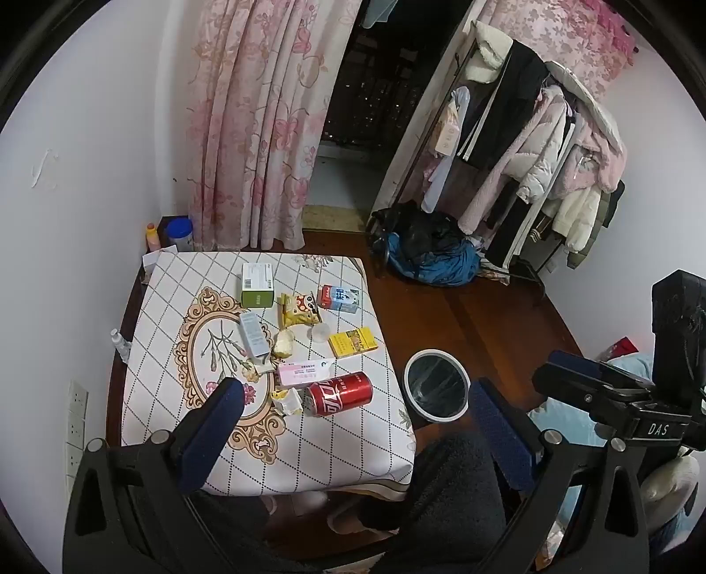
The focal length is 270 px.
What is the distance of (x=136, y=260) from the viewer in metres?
0.851

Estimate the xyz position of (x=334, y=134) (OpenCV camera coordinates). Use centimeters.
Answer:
(-22.0, -166.2, 235.0)

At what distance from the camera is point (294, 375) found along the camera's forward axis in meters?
0.466

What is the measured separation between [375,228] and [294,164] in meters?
0.680

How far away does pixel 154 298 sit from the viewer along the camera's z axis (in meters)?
0.495

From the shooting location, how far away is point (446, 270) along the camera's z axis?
4.540 ft

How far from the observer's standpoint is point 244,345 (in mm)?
509

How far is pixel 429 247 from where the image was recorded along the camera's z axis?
51.30 inches

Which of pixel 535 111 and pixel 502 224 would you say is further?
pixel 502 224

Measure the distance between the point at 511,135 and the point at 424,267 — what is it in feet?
2.660

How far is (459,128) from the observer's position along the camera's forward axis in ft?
3.128

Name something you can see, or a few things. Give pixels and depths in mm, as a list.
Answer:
- tabletop (344, 451): 433 mm
- yellow box (353, 342): 582 mm
- pink packet (304, 374): 474 mm
- red can (339, 392): 440 mm
- lined bin (436, 390): 921 mm

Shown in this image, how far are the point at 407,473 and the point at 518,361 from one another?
1205mm

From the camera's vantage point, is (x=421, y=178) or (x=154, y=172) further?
(x=421, y=178)

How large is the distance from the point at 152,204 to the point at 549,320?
264.1 cm

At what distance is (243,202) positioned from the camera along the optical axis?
1.066 metres

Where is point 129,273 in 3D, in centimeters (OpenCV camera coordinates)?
(-90.3, -10.7, 79.8)

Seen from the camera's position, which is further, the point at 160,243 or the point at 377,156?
the point at 377,156
